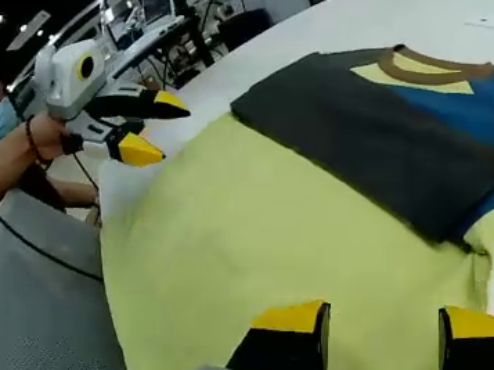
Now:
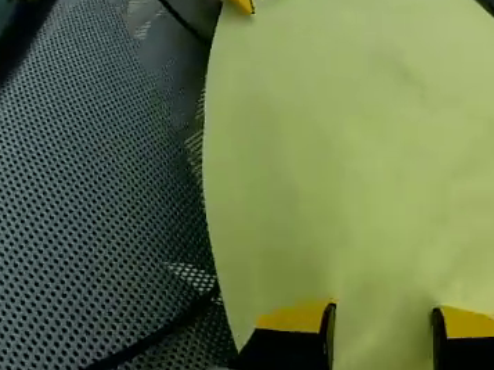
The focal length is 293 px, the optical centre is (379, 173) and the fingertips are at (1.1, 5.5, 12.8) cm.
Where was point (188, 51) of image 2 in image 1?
[90, 295]
